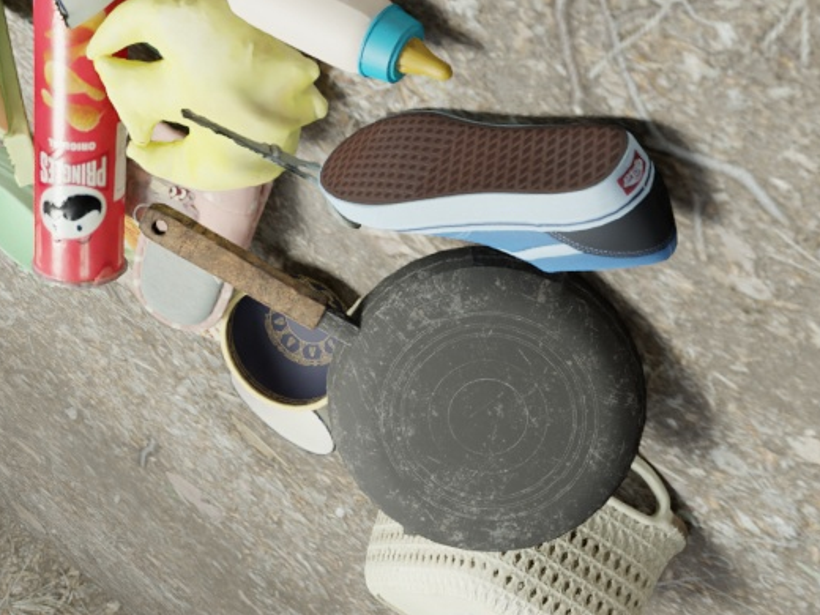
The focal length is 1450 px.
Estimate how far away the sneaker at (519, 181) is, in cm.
85.6
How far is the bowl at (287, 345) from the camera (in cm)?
118.1
